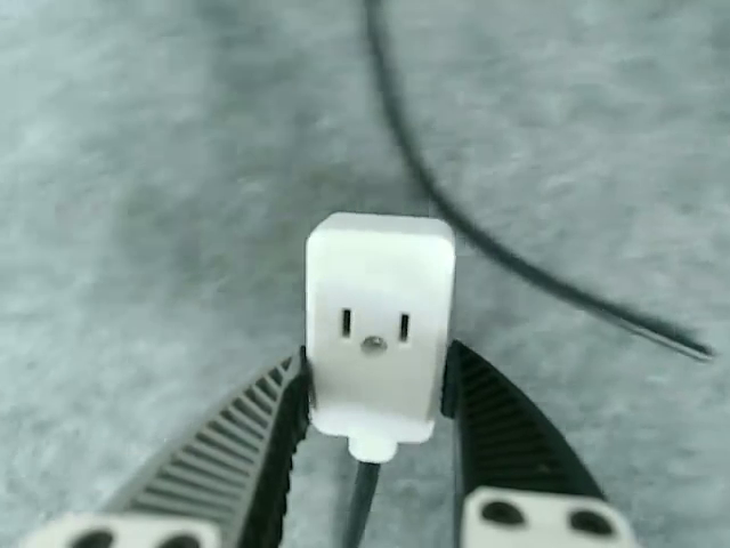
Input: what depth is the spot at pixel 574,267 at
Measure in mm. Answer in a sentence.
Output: The spot at pixel 574,267 is at a depth of 127 millimeters.
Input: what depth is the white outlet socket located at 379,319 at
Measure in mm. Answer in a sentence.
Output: The white outlet socket located at 379,319 is at a depth of 110 millimeters.
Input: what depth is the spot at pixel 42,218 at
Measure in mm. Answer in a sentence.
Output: The spot at pixel 42,218 is at a depth of 147 millimeters.
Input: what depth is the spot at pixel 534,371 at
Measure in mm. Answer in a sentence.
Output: The spot at pixel 534,371 is at a depth of 134 millimeters.
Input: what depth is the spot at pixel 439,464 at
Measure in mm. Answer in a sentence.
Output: The spot at pixel 439,464 is at a depth of 144 millimeters.
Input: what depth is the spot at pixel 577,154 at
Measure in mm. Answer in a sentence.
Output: The spot at pixel 577,154 is at a depth of 121 millimeters.
